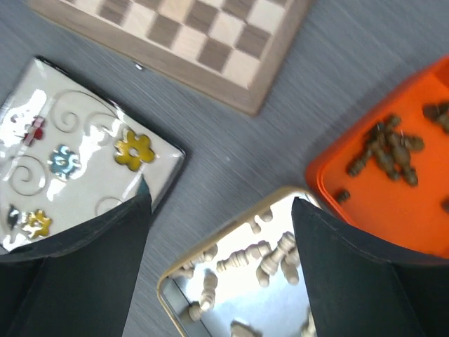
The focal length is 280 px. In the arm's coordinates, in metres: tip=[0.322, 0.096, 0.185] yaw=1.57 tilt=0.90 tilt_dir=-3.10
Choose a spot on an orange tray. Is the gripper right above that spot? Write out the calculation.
Orange tray: pixel (400, 213)
Where the gripper would land: (231, 187)
Gap right in the picture ~ 0.189 m
Gap up in the picture ~ -0.028 m
Picture right, in the arm's axes = (cos(yaw), sin(yaw)) = (cos(1.57), sin(1.57)) = (0.001, 1.000)
Picture up, in the arm's axes = (-sin(yaw), cos(yaw)) = (-1.000, 0.001)
Move = gap right * picture right + gap up * picture up = 0.189 * (0.001, 1.000) + (-0.028) * (-1.000, 0.001) = (0.028, 0.189) m
Target = tip + move = (0.322, 0.096) + (0.028, 0.189) = (0.350, 0.285) m
Length of the move = sqrt(0.028**2 + 0.189**2) = 0.191 m
Lined up (within 0.02 m)? 0.191 >= 0.02, so no
